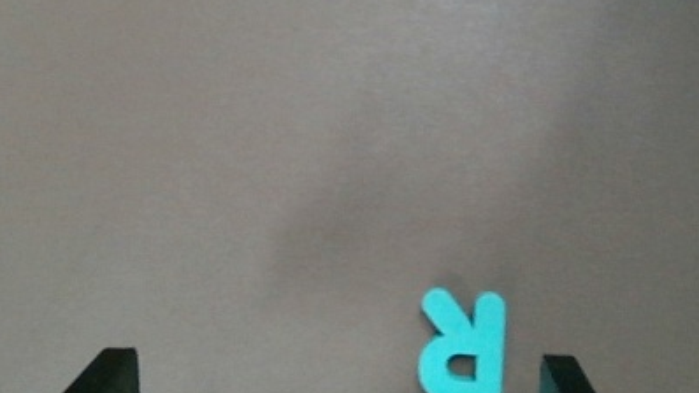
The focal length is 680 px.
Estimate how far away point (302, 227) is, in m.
0.222
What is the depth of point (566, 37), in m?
0.227
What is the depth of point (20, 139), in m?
0.231
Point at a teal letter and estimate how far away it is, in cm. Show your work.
Location: (476, 337)
Endpoints: (425, 346), (503, 351)
Size in the image = √((503 - 425)² + (351 - 346)²) = 78 px
Real size ≈ 2.4 cm
Depth = focal length × real size / size in the image = 680 × 2.4 / 78 = 20.9 cm
